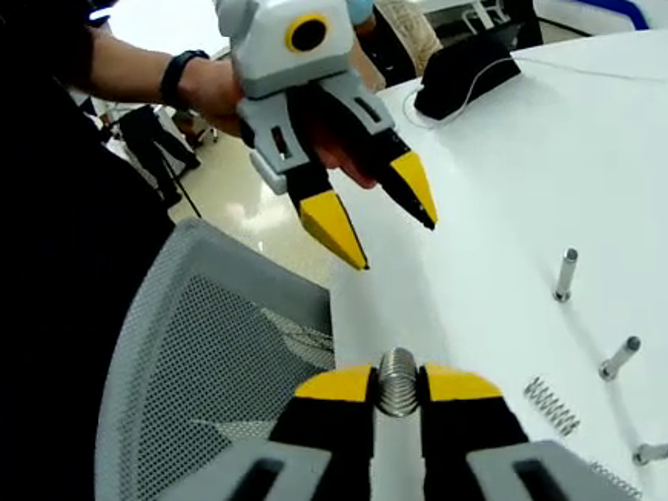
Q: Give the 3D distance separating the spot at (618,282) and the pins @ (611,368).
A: Estimated: 3.5 inches.
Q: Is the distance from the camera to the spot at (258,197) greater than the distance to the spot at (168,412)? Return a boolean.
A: True
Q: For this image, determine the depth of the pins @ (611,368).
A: The pins @ (611,368) sit about 6.0 inches away.
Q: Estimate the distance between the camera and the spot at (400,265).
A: 12.7 inches, roughly.
